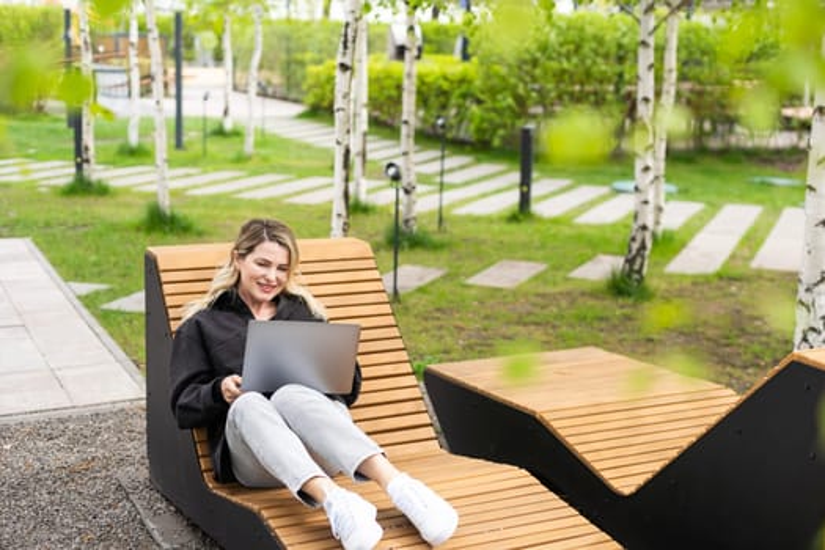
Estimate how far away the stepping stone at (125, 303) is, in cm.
794.1
